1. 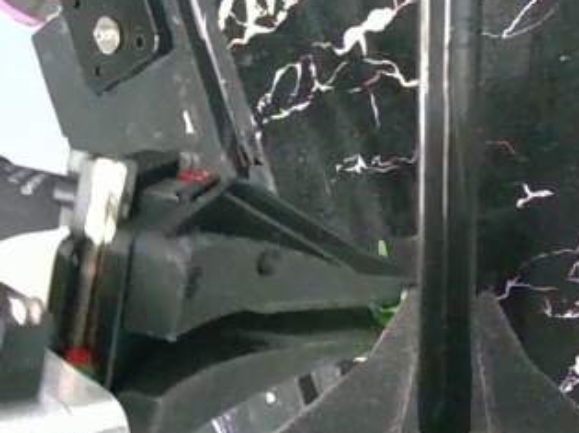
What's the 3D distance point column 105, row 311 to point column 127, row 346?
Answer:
0.5 inches
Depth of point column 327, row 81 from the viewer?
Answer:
14.3 inches
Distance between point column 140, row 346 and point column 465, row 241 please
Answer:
5.7 inches
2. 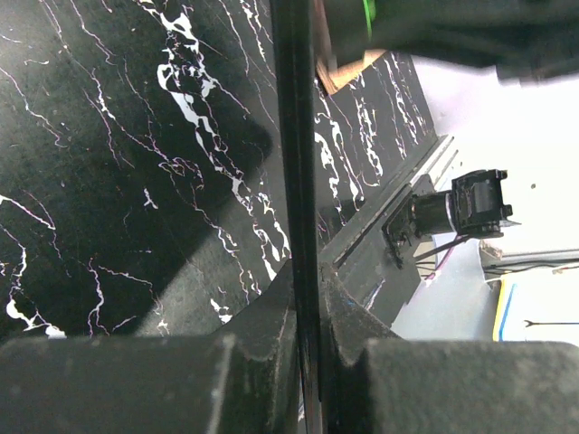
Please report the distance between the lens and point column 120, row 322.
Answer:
9.8 inches
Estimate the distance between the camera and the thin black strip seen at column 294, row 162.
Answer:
2.6 inches
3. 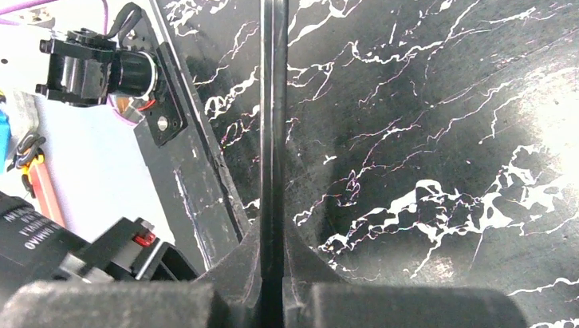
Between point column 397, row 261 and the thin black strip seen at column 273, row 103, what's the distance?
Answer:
11.1 inches
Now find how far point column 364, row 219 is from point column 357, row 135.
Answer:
3.2 inches
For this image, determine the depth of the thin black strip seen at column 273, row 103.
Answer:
3.0 inches
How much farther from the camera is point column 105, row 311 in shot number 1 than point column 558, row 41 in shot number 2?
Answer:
2.6 inches
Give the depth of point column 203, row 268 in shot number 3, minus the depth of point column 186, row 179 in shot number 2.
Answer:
6.4 inches
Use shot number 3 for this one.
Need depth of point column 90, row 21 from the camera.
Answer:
23.1 inches
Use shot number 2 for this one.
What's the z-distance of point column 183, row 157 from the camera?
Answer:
12.0 inches
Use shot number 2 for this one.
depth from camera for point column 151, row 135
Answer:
11.3 inches
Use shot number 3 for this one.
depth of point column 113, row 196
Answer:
23.1 inches
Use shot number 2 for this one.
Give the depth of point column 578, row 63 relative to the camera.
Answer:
5.1 inches
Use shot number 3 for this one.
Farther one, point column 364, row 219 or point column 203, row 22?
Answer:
point column 203, row 22
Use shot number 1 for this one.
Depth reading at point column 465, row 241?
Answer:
2.9 inches
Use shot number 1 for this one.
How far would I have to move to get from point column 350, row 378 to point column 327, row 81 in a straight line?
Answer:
10.9 inches
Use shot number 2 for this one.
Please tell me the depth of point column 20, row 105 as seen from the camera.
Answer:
9.0 inches
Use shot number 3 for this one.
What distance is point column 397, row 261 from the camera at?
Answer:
12.6 inches
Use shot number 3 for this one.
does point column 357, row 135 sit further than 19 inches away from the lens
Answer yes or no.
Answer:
no
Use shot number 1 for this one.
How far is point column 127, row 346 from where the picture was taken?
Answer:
7.8 inches
